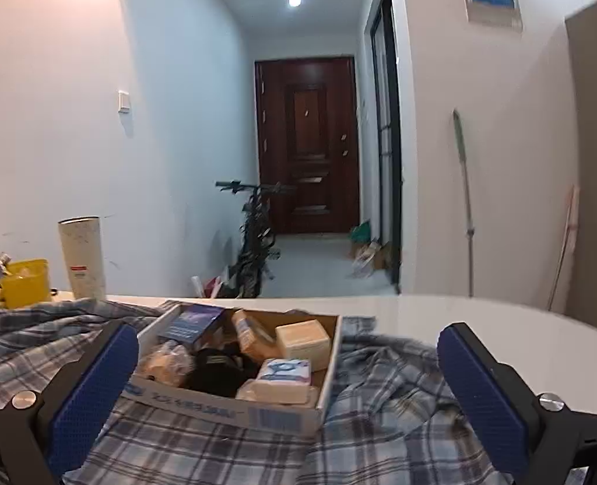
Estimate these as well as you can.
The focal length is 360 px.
Input: Under 300 centimetres from the camera, point (x=413, y=104)? True or false?
Output: true
Input: depth from camera for point (x=306, y=127)
Measure in centimetres. No need to be exact. Spell it out.
Output: four hundred thirteen centimetres
Input: Which is nearer to us in this shot, point (x=425, y=435) or point (x=324, y=157)?
Output: point (x=425, y=435)
Input: Not the pixel distance, the real one: how far is point (x=306, y=127) from point (x=324, y=157)? Measure in centimetres. No need to be exact. Spell it out.
Output: forty-one centimetres
